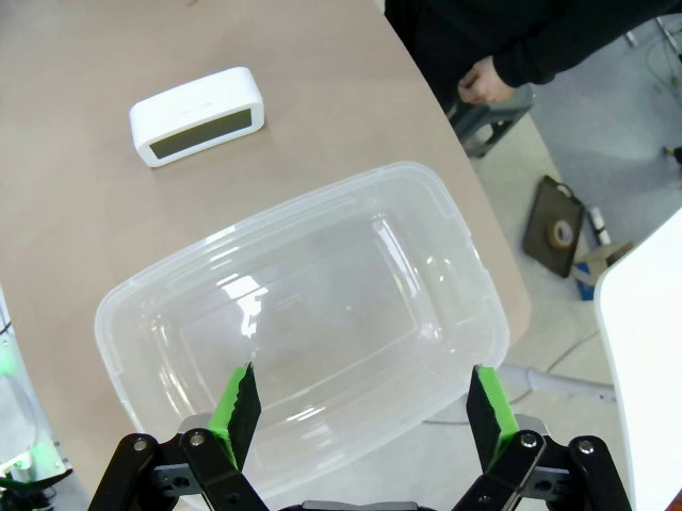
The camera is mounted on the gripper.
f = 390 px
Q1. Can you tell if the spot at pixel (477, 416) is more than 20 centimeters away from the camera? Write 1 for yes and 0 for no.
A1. 0

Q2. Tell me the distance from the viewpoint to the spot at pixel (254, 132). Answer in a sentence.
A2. The spot at pixel (254, 132) has a depth from the camera of 40.8 centimeters.

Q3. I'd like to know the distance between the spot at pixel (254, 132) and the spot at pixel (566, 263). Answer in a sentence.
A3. A string stretched from the spot at pixel (254, 132) to the spot at pixel (566, 263) would measure 152.3 centimeters.

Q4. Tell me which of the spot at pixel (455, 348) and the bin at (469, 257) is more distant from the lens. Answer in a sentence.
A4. Between the spot at pixel (455, 348) and the bin at (469, 257), the greater distance from the camera belongs to the spot at pixel (455, 348).

